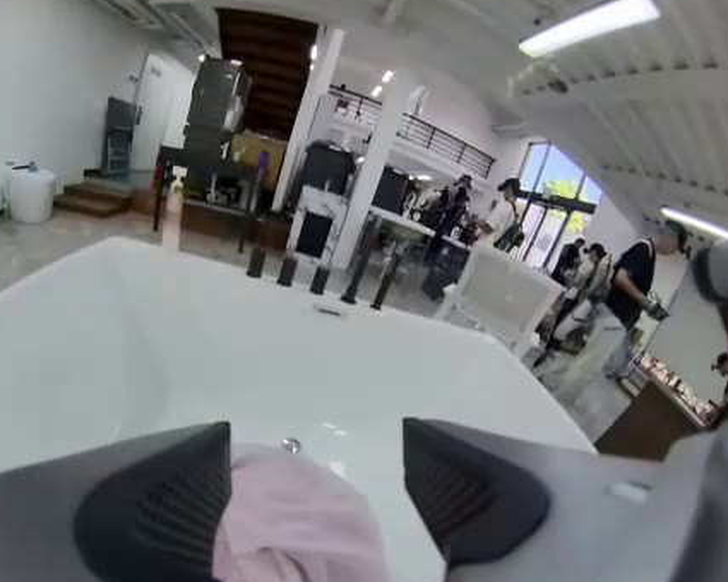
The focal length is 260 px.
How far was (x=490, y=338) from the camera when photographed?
1.036 metres

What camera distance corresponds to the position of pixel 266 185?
2.645 meters

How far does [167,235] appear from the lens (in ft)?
1.949

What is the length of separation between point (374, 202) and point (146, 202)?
2.753m

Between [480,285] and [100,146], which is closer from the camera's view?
[480,285]

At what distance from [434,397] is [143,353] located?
3.448 ft

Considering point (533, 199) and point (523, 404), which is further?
point (533, 199)

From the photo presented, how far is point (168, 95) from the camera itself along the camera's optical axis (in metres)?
3.178

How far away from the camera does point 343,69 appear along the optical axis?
5.861m

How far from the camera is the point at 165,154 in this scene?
179.7cm

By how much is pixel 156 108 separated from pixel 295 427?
5.414 meters

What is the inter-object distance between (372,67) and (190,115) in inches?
231.51

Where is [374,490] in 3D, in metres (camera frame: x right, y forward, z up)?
(0.053, 0.709, -0.643)

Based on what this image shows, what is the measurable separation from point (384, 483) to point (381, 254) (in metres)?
2.786

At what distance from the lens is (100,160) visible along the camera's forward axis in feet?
7.237

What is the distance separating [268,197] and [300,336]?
8.943 ft

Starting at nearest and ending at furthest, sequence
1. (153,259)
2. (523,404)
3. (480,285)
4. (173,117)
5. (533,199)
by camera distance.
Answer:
(153,259)
(523,404)
(480,285)
(173,117)
(533,199)

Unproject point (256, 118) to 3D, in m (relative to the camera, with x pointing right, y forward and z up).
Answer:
(-1.720, 3.638, 2.950)

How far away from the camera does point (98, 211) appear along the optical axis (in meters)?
1.790

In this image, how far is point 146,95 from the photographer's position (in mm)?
2654

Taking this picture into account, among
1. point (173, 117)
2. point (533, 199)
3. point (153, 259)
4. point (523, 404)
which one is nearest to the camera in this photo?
point (153, 259)

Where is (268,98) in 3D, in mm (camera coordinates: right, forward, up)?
(-1394, 3318, 3063)

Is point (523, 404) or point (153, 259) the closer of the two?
point (153, 259)
